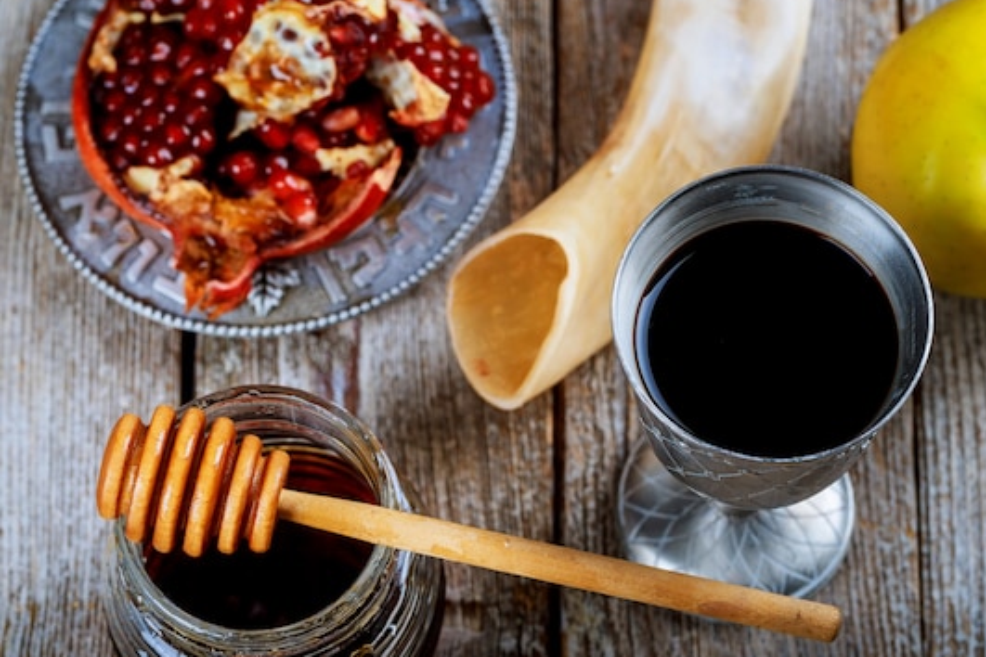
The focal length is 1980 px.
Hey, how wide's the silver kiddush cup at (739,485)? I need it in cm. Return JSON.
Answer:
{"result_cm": 6}
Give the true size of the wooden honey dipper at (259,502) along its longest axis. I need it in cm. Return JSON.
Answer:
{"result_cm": 16}
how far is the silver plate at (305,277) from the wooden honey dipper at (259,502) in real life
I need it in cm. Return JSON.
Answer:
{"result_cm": 10}
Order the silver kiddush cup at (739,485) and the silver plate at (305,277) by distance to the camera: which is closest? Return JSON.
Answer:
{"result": "silver kiddush cup"}
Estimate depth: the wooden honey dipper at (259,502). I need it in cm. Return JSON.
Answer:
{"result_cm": 42}
